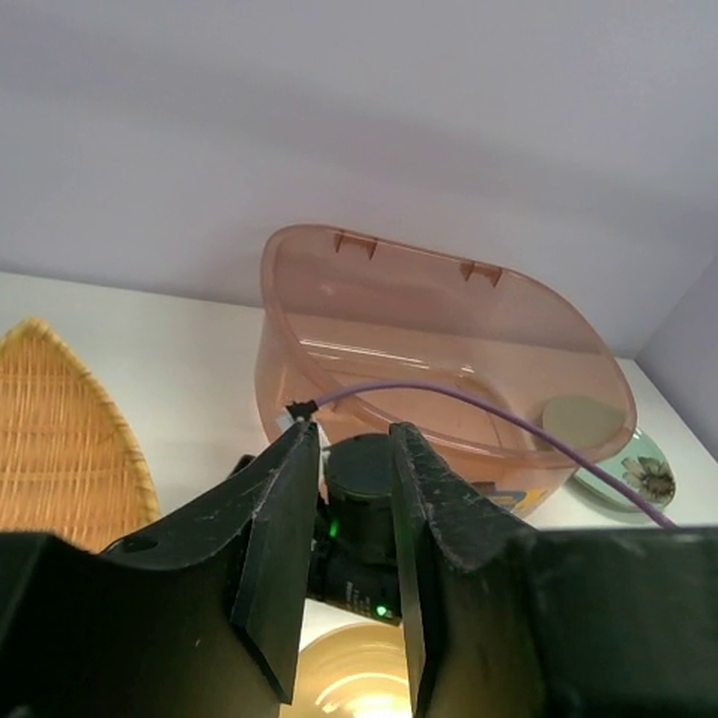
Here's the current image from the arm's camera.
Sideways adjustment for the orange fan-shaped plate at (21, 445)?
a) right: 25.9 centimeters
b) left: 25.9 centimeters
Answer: b)
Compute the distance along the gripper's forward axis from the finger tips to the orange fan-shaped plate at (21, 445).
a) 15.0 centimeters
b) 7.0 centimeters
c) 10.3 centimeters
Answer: a)
